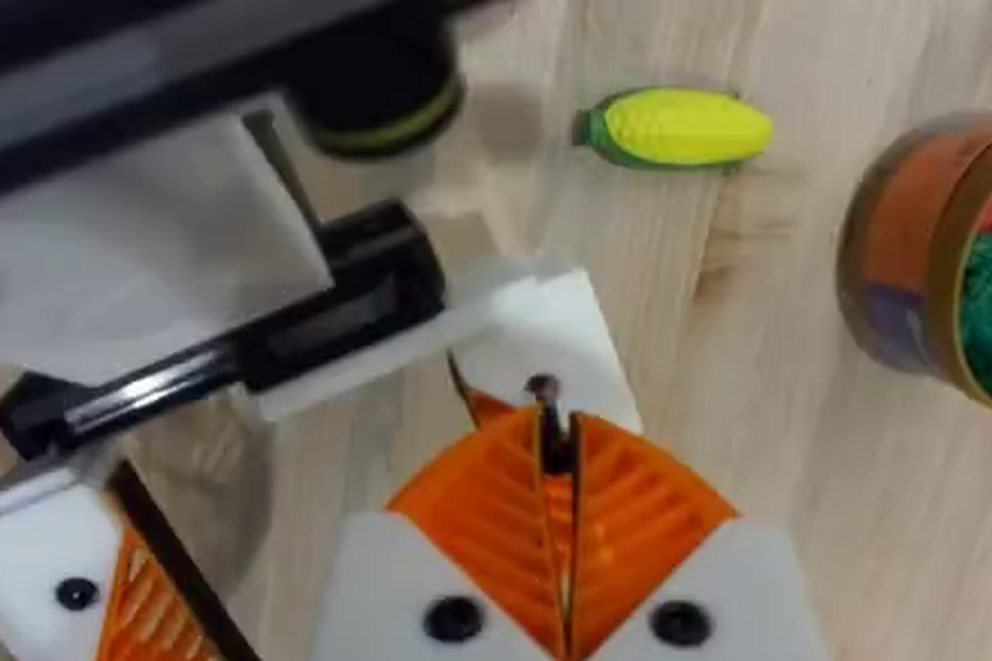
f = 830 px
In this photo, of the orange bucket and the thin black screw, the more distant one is the orange bucket.
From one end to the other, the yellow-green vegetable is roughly 8.9 centimetres.
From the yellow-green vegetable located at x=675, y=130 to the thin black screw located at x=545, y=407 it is 21.3 centimetres.
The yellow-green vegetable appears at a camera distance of 35.9 centimetres.
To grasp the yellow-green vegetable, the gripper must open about 3.4 centimetres.
